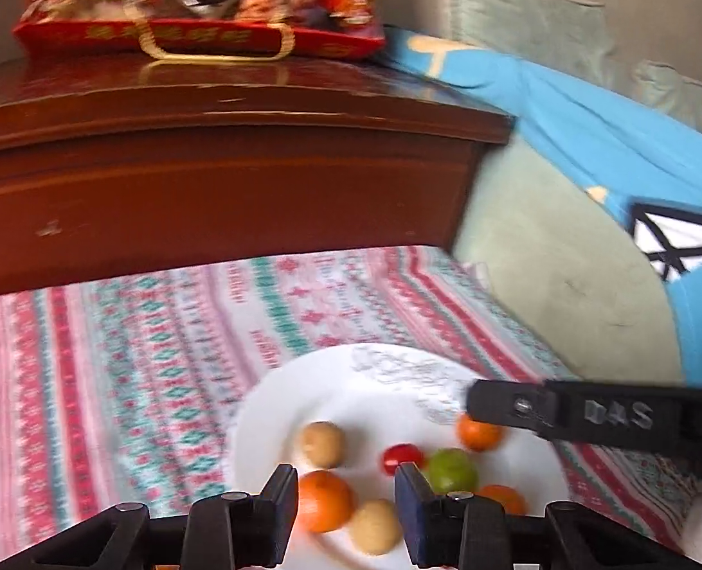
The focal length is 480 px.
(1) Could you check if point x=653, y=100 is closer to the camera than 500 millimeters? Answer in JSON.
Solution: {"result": false}
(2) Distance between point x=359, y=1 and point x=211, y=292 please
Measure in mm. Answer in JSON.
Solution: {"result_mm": 368}
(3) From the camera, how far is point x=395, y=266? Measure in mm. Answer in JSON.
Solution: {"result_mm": 453}
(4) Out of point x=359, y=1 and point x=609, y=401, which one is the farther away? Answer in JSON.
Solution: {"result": "point x=359, y=1"}
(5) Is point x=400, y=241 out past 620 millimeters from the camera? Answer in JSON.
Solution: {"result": false}
